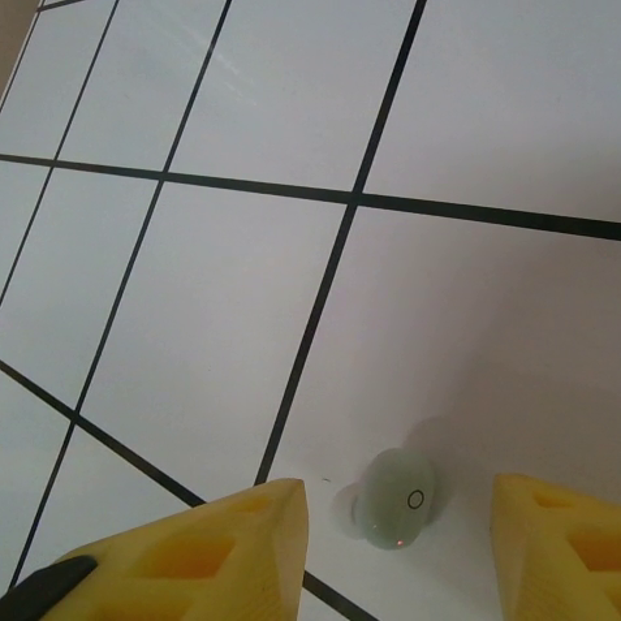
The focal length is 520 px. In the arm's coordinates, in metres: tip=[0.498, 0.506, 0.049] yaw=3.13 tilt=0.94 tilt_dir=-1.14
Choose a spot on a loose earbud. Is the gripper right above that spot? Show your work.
Loose earbud: pixel (396, 504)
Spot straight below the gripper: (456, 502)
Error right in the image ≈ -0.009 m
Error up in the image ≈ 0.000 m
Image right, in the arm's axes = (cos(yaw), sin(yaw)) = (cos(3.13), sin(3.13)) = (-1.000, 0.012)
Image up, in the arm's axes = (-sin(yaw), cos(yaw)) = (-0.012, -1.000)
Move = error right * image right + error up * image up = -0.009 * (-1.000, 0.012) + 0.000 * (-0.012, -1.000) = (0.009, 0.000) m
Goal = tip + move = (0.498, 0.506) + (0.009, 0.000) = (0.507, 0.506) m
Distance to move = sqrt(0.009^2 + 0.000^2) = 0.009 m
Lined up (within 0.02 m)? 0.009 < 0.02, so yes
